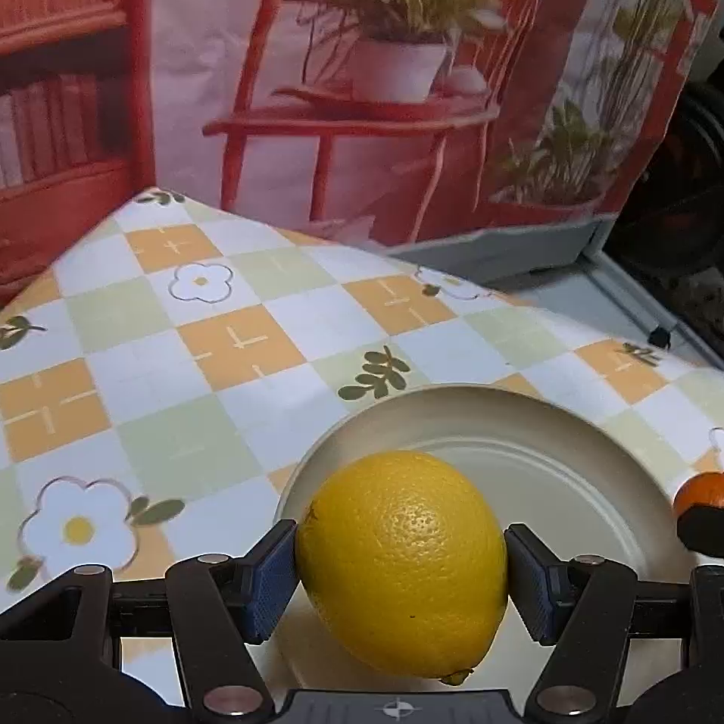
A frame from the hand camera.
Question: How far off is the exercise bike at (x=685, y=221) from whoever took this picture? Tell me briefly.
Answer: 116.8 cm, roughly.

Question: Hey, how wide's the yellow lemon at (x=400, y=542)? Tell me briefly.
Answer: roughly 5.1 cm

Question: How far apart, point to point, are the yellow lemon at (x=400, y=542) and the exercise bike at (x=685, y=221)? Tell me briefly.
Answer: Looks like 132.1 cm.

